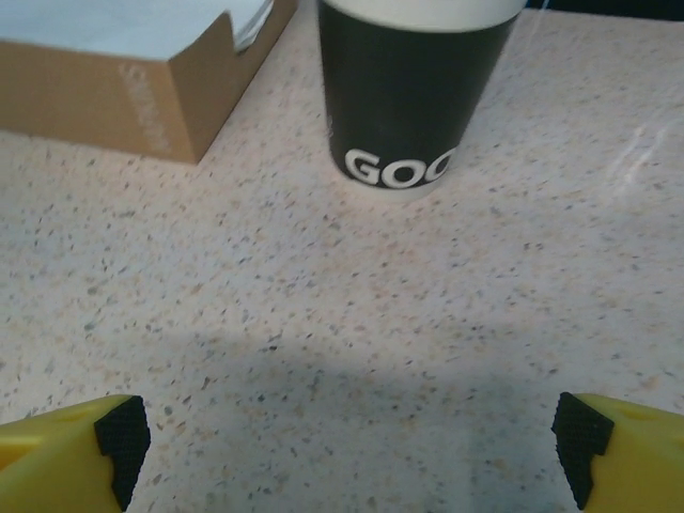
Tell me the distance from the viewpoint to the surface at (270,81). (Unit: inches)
11.0 inches
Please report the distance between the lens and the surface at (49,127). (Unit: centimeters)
22.4 centimeters
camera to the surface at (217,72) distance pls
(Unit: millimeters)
223 millimeters
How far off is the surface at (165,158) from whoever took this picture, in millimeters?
226 millimeters
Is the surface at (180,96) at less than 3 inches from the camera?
Nope
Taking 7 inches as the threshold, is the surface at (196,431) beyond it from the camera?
Nope
